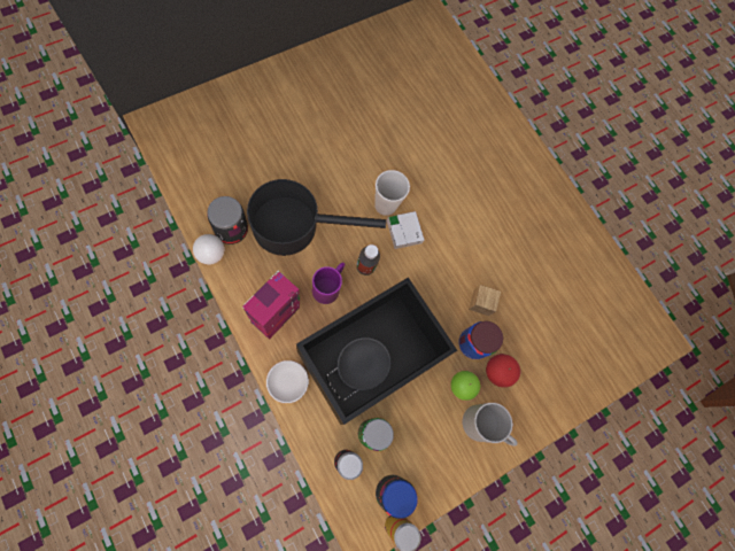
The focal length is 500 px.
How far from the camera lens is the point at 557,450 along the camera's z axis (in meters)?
2.048

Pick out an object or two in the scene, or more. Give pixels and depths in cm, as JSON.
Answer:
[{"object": "cup", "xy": [391, 189], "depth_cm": 131.6}, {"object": "ball", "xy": [208, 249], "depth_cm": 117.3}, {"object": "jar", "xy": [396, 496], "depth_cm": 103.7}]

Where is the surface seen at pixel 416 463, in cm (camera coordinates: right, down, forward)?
(11.3, 43.4, 115.9)

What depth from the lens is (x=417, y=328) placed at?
1.248 meters

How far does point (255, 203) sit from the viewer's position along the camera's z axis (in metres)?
1.246

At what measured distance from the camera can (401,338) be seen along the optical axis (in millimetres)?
1236

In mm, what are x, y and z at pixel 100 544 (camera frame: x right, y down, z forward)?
(-958, 967, 1758)

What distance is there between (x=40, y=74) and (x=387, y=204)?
201.4cm

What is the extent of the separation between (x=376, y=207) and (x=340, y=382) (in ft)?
1.522

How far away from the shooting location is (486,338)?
3.804 feet

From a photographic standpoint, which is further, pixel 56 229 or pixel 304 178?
pixel 56 229

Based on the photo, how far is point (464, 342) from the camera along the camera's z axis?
3.947 ft

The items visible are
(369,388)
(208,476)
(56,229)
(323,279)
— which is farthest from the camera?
(56,229)

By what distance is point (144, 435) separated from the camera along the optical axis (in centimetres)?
187.7

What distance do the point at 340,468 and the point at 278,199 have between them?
2.248 ft

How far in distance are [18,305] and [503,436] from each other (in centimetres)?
191.2

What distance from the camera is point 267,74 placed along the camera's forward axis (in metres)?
1.414

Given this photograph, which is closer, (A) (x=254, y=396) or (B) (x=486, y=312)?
(B) (x=486, y=312)
